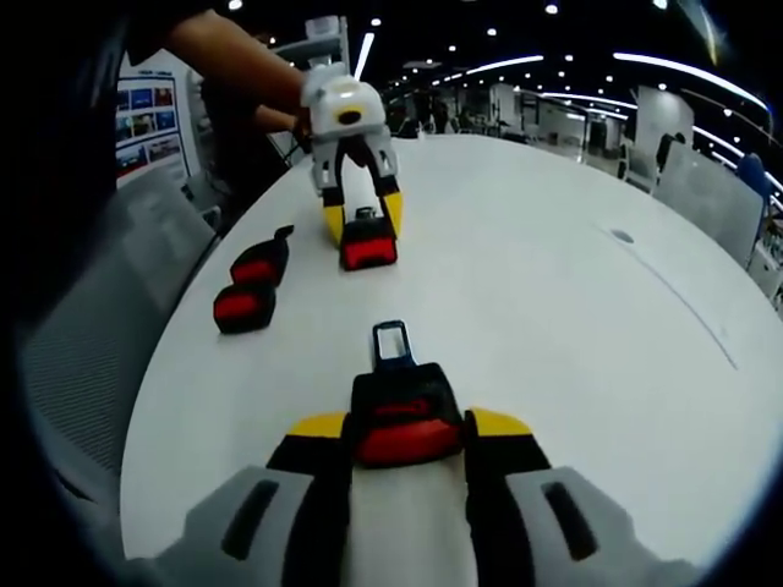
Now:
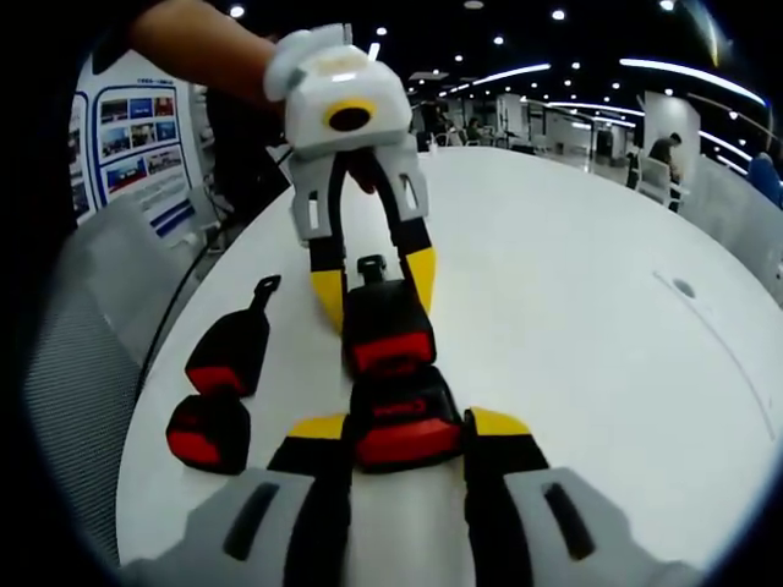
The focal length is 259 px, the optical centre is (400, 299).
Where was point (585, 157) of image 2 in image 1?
[578, 147]
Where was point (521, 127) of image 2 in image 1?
[514, 117]
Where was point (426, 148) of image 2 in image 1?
[415, 135]
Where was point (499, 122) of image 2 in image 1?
[492, 111]
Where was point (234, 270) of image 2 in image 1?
[252, 227]
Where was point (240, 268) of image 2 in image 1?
[258, 225]
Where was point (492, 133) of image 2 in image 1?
[484, 122]
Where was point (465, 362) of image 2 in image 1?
[421, 260]
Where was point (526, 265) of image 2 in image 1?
[477, 214]
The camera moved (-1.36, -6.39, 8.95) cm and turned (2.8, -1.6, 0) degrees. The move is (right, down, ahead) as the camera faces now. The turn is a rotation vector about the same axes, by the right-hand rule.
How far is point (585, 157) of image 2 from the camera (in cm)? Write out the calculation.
Match in image 1: (578, 147)
Lens distortion: too large to triangulate
Depth ≈ 387.6 cm
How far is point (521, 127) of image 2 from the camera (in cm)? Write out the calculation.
Match in image 1: (514, 117)
Lens distortion: too large to triangulate
Depth ≈ 420.1 cm
